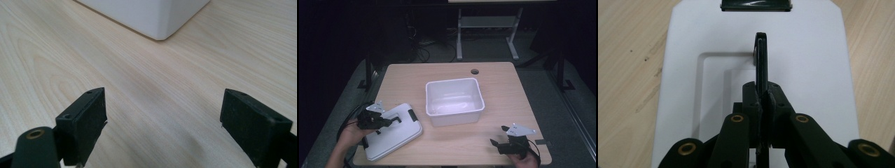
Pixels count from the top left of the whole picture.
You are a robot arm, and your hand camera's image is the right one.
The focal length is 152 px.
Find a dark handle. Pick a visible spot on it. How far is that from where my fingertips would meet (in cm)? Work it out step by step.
Where the fingertips would meet: pixel (760, 92), depth ≈ 11.2 cm
Dark handle: pixel (760, 64), depth ≈ 9.8 cm
Ahead = object depth − fingertip depth = 9.8 − 11.2 = -1.4 cm
Right of the fingertips ≈ -0.1 cm
Down from the fingertips ≈ -1.9 cm
Straight-line distance = √(ahead² + right² + down²) = √((-1.4)² + (-0.1)² + (-1.9)²) = 2.4 cm
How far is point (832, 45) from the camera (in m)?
0.130
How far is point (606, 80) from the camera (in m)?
0.180
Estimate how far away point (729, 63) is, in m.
0.131
